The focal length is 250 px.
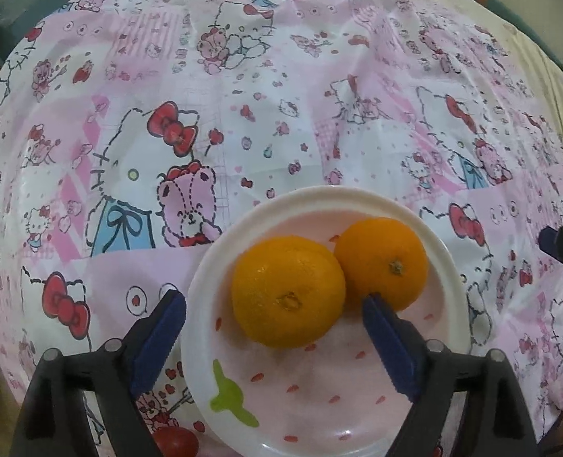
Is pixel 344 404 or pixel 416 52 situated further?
pixel 416 52

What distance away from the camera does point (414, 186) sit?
0.187 meters

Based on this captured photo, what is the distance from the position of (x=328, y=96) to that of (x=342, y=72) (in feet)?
0.143

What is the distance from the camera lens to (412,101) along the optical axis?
0.226 metres

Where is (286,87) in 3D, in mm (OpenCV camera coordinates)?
(6, -122, 191)

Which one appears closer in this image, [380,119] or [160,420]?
[160,420]

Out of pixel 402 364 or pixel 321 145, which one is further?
pixel 321 145

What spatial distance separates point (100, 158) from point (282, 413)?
0.764 feet

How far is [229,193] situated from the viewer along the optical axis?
0.545 ft

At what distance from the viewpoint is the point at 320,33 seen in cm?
23.7

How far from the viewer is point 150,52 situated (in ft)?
0.653

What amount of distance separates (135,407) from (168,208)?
13.4cm

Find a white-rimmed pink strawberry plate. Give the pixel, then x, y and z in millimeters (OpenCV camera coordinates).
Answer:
[352, 195], at (49, -23, 165)

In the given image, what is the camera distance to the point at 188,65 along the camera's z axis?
0.676 ft

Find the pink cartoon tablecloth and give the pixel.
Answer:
[272, 110]

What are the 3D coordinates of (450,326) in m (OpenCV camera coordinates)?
(0.128, 0.074, 0.146)

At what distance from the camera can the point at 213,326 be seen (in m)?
0.136

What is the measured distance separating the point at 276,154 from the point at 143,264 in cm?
11.9

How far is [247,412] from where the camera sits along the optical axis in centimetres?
12.1
